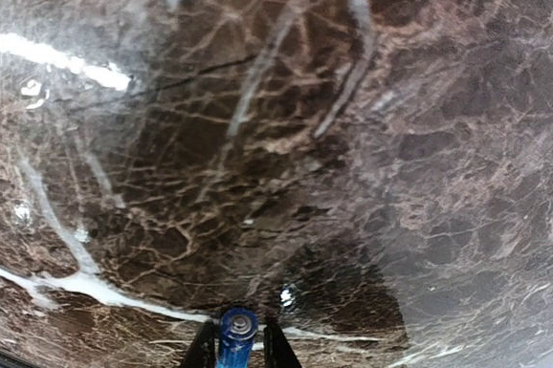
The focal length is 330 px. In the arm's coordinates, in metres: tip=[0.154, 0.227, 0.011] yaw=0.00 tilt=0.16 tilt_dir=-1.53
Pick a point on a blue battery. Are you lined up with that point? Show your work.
Blue battery: pixel (239, 322)
Going straight down, the gripper lands at: (238, 332)
Offset right in the image ≈ 0.000 m
Offset up in the image ≈ 0.013 m
Image right, in the arm's axes = (cos(yaw), sin(yaw)) = (cos(0.00), sin(0.00)) = (1.000, 0.000)
Image up, in the arm's axes = (-sin(yaw), cos(yaw)) = (0.000, 1.000)
Move = offset right × image right + offset up × image up = 0.000 × (1.000, 0.000) + 0.013 × (0.000, 1.000) = (0.000, 0.013) m
Goal = tip + move = (0.154, 0.227) + (0.000, 0.013) = (0.154, 0.240) m
Distance to move = √(0.000² + 0.013²) = 0.013 m
Lined up (within 0.02 m)? 0.013 < 0.02, so yes
